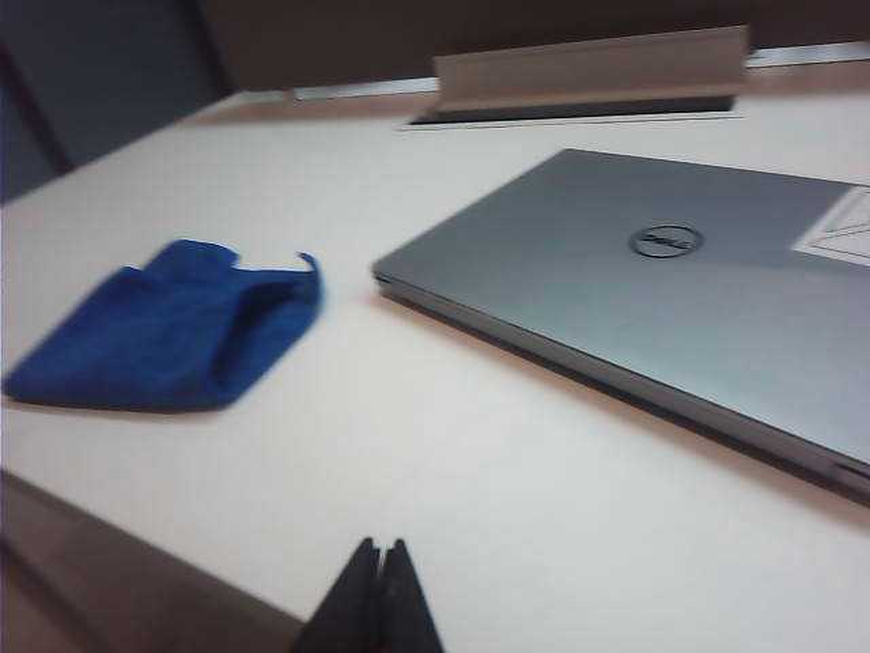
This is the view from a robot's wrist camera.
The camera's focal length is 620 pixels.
Query: How far away from the fingertips is the laptop in cm?
Result: 27.7 centimeters.
Query: If the gripper moves 11 centimeters in the direction it points, is it still short of the white sticker, or not? (yes/no)
Result: Yes.
Query: What is the lateral distance, with direction, from the gripper tips to the white sticker in cm?
Result: Right: 22.1 centimeters.
